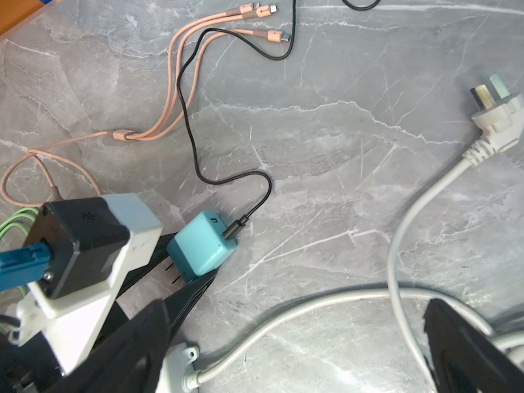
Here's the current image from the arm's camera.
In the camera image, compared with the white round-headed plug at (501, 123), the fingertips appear lower.
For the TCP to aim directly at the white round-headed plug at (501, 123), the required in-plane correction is 5.5in to the right and 0.9in up.
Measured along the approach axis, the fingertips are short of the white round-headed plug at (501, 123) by 4.7in.
